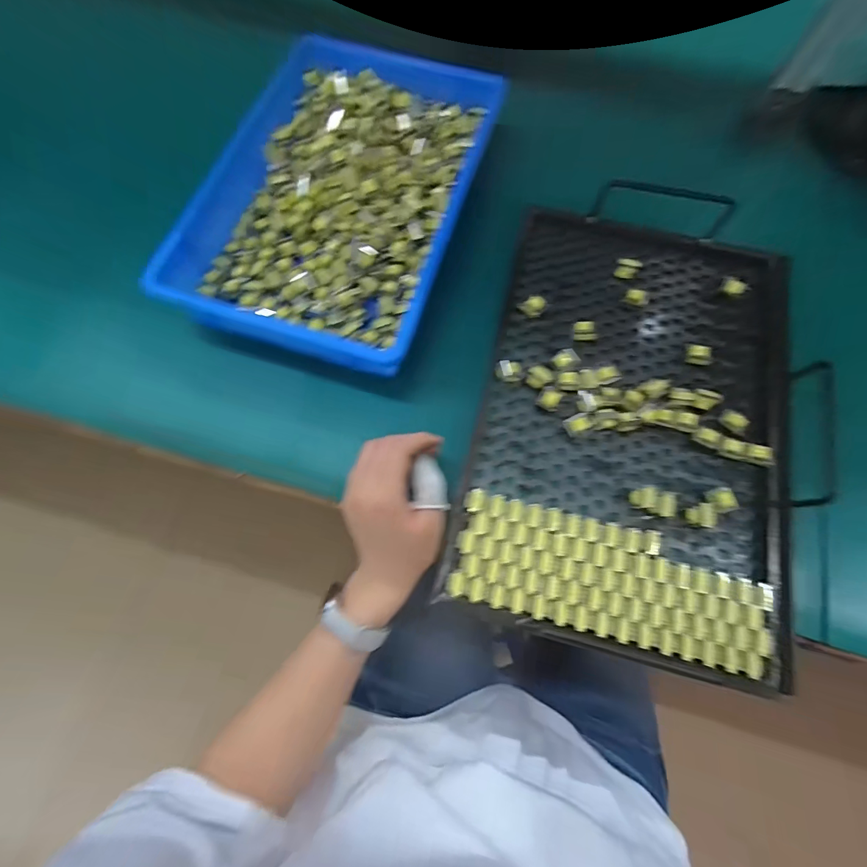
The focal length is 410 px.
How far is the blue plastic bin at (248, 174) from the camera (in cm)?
42.7
